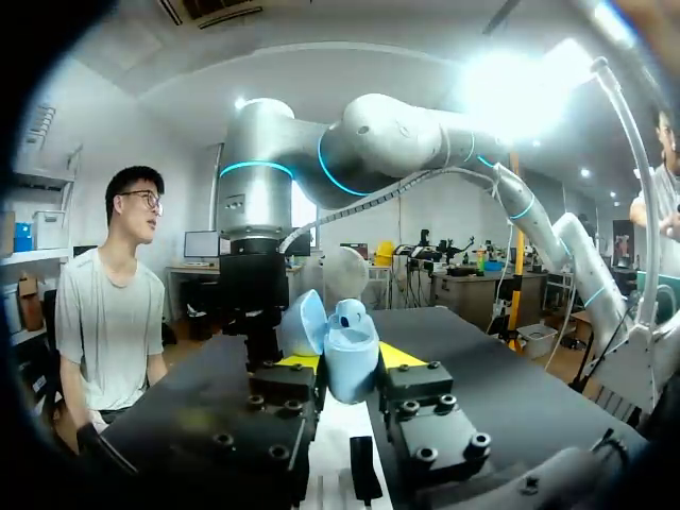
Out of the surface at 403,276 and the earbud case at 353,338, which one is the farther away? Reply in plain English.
The surface at 403,276 sits farther back.
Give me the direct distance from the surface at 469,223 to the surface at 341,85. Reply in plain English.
My estimate is 2.40 m.
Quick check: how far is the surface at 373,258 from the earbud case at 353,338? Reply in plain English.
Somewhere around 2.38 m.
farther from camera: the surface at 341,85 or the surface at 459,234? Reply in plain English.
The surface at 459,234, it's more distant.
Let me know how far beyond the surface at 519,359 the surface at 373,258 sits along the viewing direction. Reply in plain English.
The gap is 2.16 m.
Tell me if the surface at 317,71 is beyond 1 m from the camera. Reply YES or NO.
YES
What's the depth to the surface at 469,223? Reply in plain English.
Depth: 2.79 m.
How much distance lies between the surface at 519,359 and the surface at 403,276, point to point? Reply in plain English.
2.27 m or so.
